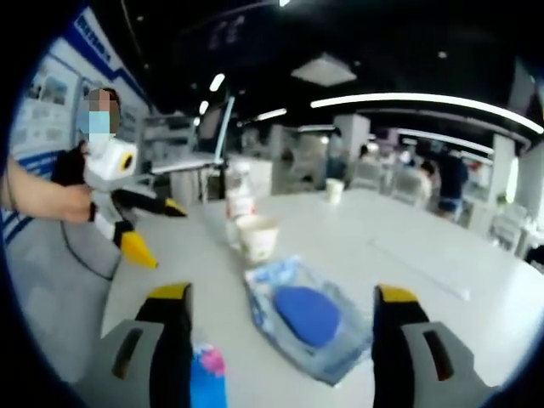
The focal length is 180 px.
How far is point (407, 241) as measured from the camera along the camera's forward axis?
42.3 cm

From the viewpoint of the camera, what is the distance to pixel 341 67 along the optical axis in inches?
89.75

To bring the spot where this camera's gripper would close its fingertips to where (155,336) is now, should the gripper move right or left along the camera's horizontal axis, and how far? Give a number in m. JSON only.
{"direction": "left", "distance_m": 0.065}

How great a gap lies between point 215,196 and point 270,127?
336.5 cm

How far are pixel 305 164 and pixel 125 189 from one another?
3872 mm

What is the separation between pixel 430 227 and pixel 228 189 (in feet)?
2.368

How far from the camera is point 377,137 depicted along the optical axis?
300.3 centimetres

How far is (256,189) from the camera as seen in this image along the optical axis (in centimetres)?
215.2

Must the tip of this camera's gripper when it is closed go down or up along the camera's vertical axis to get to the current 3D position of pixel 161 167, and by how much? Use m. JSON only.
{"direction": "up", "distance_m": 0.189}

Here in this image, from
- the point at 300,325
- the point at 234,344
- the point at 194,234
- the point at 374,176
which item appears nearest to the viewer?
the point at 234,344

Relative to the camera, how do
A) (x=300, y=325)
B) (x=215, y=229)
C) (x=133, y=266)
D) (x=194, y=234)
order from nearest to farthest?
(x=300, y=325)
(x=133, y=266)
(x=194, y=234)
(x=215, y=229)

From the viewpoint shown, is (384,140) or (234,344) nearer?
(234,344)

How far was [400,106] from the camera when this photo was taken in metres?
3.485

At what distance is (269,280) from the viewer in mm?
268

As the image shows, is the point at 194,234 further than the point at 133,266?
Yes

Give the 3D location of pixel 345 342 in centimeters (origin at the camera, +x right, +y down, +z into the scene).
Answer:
(7.7, 16.1, 15.9)

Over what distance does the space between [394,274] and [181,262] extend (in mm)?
422

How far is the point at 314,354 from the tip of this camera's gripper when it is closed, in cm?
11.6

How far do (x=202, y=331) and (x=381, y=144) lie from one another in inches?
145.44

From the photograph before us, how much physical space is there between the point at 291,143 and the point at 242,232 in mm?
4729

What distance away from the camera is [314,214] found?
58.9 cm

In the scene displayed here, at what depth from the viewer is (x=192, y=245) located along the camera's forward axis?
0.359 metres

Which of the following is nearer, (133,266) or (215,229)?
(133,266)

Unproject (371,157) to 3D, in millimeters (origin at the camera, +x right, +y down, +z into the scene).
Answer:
(1517, -831, 2669)

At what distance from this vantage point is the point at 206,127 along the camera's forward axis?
739 mm

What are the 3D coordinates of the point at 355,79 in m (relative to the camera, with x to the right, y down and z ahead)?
(1.464, -2.485, 2.628)

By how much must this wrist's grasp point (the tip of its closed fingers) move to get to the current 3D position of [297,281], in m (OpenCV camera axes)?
(0.015, 0.063, 0.141)
